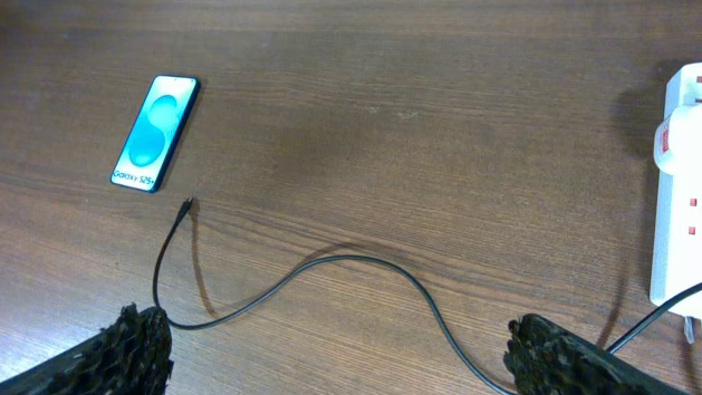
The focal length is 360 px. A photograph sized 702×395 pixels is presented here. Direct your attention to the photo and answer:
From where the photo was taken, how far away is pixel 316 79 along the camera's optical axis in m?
0.431

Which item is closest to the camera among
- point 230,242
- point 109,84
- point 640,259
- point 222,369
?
point 640,259

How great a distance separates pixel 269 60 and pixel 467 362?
0.402 metres

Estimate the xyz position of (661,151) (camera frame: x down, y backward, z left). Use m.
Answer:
(-0.036, -0.282, -0.242)

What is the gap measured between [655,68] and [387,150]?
0.853ft

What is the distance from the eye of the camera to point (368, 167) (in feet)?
1.243

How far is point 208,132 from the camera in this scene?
447 mm

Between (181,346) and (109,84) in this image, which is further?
(109,84)

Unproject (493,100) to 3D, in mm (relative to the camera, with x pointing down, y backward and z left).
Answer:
(-98, -369, -145)

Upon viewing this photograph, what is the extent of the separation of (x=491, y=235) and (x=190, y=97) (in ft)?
1.295

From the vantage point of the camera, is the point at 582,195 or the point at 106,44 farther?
the point at 106,44

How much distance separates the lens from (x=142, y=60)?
0.519m

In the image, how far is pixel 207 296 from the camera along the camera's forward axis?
37.9 cm

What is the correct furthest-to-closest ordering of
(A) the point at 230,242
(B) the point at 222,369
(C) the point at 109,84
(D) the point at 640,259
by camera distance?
(C) the point at 109,84 > (A) the point at 230,242 > (B) the point at 222,369 > (D) the point at 640,259

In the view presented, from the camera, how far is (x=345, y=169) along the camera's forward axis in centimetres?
38.5

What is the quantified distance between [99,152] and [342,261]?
0.377m

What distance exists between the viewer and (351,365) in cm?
32.4

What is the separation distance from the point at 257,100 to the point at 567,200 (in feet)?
1.155

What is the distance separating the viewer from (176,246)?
0.407 meters

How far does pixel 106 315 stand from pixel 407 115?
0.403 metres

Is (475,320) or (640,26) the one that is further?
(640,26)

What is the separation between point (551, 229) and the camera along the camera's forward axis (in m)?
0.319

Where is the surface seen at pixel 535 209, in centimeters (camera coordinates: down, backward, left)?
(1.1, -32.7, -16.6)
